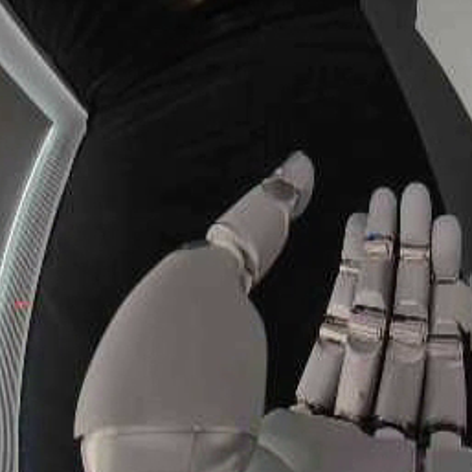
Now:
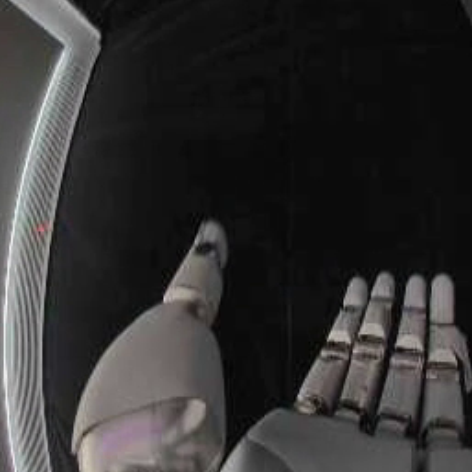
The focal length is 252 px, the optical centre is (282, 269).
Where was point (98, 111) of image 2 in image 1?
[80, 199]
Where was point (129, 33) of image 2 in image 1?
[116, 118]
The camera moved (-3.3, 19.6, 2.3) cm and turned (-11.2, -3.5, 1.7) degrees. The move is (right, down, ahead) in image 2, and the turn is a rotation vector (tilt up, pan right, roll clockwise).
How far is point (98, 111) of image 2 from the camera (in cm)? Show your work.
In image 1: (80, 199)
Lens distortion: too large to triangulate
Depth ~ 99.6 cm
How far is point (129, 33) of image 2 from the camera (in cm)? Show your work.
In image 1: (116, 118)
Lens distortion: too large to triangulate
Depth ~ 102.3 cm
